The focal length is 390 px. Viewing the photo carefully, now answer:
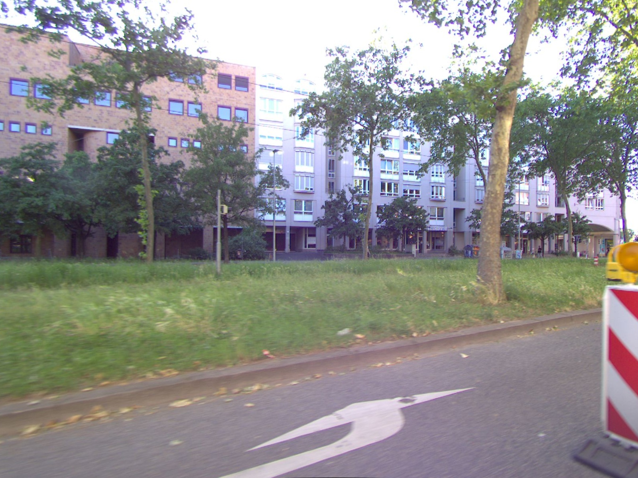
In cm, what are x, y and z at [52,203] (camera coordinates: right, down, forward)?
(-1484, -189, 2266)

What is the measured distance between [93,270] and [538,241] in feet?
204

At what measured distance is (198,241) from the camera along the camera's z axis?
149ft

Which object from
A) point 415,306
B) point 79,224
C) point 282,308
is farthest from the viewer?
point 79,224

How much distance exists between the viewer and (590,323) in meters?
7.27

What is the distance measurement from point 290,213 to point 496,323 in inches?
1547

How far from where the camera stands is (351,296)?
27.1 feet

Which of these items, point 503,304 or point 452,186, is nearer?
point 503,304

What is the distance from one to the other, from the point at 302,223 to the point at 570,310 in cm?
3853

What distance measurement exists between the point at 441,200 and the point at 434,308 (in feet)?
154

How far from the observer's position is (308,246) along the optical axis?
1879 inches

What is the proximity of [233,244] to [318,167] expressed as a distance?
46.5 ft

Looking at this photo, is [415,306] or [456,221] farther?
[456,221]

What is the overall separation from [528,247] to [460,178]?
587 inches

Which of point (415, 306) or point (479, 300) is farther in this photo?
point (479, 300)

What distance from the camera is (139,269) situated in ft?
47.6

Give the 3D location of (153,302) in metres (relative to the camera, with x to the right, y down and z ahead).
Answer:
(-2.79, 1.04, 6.77)

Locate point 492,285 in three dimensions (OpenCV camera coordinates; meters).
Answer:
(3.83, 0.99, 8.50)

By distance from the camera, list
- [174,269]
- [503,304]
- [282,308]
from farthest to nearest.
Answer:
1. [174,269]
2. [503,304]
3. [282,308]

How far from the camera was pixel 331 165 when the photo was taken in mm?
49715

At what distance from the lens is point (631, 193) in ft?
135

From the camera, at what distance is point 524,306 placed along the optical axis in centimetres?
787

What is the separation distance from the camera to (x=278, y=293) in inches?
334
